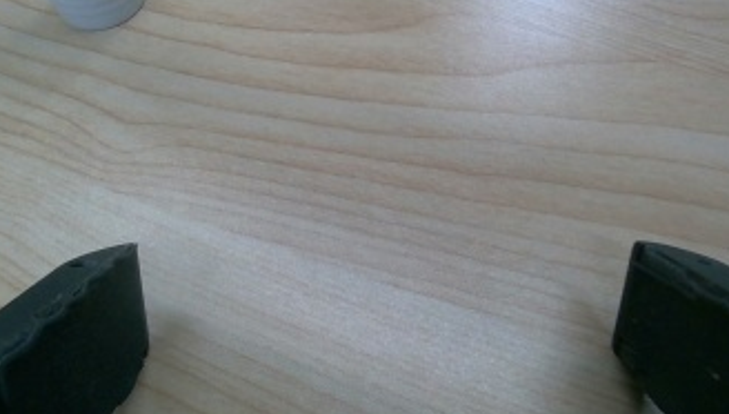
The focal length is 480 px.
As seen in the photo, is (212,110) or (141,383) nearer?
(141,383)

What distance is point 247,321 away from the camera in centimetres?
9.7

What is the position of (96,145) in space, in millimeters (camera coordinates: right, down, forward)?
(-67, -15, 117)

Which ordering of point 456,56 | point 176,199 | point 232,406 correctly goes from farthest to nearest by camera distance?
point 456,56 → point 176,199 → point 232,406

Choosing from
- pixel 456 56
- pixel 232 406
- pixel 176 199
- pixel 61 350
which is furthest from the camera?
pixel 456 56

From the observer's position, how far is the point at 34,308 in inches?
2.40

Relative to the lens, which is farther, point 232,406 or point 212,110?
point 212,110

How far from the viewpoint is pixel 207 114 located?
0.403 feet

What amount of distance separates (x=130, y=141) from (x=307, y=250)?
0.177ft

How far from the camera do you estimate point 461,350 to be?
96 millimetres

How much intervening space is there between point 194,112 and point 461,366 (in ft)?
0.290

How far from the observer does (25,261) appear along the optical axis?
0.101 metres

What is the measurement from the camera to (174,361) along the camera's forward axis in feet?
0.304

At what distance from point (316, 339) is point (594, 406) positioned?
0.055 meters

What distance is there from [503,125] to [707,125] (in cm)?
5.2

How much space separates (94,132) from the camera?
11.9 cm

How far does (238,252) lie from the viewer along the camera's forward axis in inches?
4.12

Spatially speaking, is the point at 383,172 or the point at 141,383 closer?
the point at 141,383

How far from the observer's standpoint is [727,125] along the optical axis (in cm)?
12.8

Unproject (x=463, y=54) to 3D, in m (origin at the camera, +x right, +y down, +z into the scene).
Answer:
(0.027, -0.042, 0.136)

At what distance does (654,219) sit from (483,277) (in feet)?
0.142

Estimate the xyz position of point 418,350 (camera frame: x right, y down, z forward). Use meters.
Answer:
(0.011, 0.029, 0.096)

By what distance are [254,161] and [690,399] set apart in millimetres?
95
